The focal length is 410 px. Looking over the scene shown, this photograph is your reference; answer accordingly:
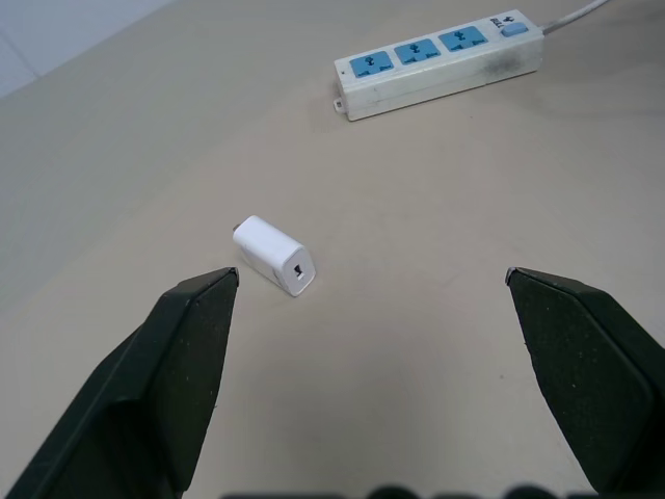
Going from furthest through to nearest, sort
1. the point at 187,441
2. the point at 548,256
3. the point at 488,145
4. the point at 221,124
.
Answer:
the point at 221,124
the point at 488,145
the point at 548,256
the point at 187,441

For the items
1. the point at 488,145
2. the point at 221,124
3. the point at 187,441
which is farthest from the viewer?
the point at 221,124

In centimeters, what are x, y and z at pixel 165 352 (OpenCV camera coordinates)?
(-2.6, 1.6, 6.3)

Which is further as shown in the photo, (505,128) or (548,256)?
(505,128)

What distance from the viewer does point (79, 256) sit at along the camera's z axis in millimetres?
329

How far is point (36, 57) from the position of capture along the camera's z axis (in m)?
0.548

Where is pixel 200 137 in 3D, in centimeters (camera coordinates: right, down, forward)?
(-12.7, -10.9, 39.3)

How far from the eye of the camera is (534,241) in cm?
25.2

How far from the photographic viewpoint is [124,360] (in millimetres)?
63

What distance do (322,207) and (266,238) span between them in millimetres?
68

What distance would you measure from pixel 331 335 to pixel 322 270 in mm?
49

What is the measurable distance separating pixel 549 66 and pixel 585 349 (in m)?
0.358

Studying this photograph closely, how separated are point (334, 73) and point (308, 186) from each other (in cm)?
15.7

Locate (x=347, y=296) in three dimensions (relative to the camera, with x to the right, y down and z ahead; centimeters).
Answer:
(0.9, 2.9, 25.7)

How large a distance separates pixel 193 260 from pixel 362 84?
196mm

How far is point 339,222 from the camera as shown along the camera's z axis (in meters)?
0.296

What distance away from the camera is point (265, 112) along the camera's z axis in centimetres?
39.5

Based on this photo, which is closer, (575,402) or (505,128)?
(575,402)

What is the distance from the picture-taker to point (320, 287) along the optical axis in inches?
10.47

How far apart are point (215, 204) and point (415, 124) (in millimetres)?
177

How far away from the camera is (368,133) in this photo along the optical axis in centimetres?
34.7

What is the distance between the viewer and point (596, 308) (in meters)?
0.072

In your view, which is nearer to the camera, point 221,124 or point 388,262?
point 388,262
